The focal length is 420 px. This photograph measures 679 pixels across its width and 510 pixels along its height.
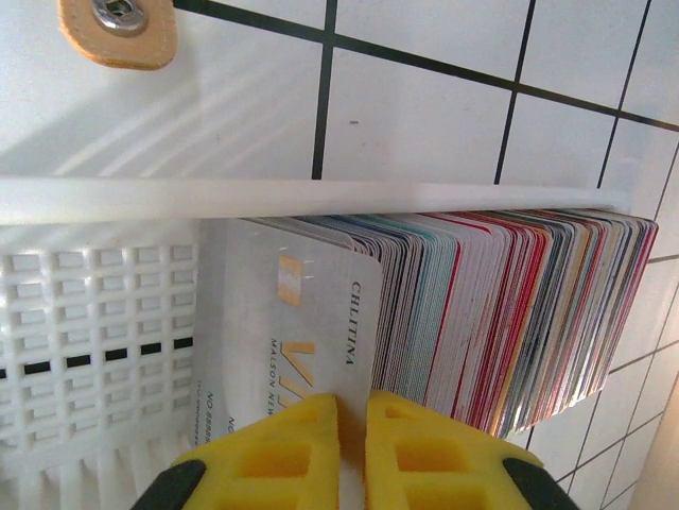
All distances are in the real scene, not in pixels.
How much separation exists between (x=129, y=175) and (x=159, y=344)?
0.05 m

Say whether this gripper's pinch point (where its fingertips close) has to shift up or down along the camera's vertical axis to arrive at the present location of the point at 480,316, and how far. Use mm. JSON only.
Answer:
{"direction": "up", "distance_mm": 20}

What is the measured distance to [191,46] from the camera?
113mm

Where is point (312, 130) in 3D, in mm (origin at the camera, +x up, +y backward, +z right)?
(43, -140, -9)

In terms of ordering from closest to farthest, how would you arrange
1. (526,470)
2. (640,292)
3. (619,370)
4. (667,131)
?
(526,470), (667,131), (640,292), (619,370)

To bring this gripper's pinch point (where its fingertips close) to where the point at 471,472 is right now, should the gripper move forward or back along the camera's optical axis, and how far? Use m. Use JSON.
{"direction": "back", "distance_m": 0.033}

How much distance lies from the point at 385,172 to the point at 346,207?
43mm

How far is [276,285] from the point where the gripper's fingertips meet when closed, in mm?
33

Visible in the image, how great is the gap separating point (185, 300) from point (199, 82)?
0.211ft

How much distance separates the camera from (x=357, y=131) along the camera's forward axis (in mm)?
149

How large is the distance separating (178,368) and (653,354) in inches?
18.08

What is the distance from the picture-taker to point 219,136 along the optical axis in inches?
4.87

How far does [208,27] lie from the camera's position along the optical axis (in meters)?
0.11

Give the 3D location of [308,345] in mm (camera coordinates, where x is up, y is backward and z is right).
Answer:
(-19, -91, -7)

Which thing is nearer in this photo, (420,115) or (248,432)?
(248,432)

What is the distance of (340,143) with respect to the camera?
14.7 centimetres

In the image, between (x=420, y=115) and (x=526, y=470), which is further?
(x=420, y=115)

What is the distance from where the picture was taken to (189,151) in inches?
4.74

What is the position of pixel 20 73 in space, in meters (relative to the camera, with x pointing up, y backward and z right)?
(0.043, -0.096, -0.073)

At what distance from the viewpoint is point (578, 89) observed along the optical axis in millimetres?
215

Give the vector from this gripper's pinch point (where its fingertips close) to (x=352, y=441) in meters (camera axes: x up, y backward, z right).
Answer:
(-0.003, 0.008, 0.001)

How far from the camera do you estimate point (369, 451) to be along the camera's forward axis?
0.213 ft

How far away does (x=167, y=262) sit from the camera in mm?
124

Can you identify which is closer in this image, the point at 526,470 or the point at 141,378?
the point at 526,470

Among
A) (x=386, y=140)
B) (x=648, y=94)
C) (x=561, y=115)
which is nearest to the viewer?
(x=386, y=140)

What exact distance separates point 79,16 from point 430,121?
122mm

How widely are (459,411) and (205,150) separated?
0.10 metres
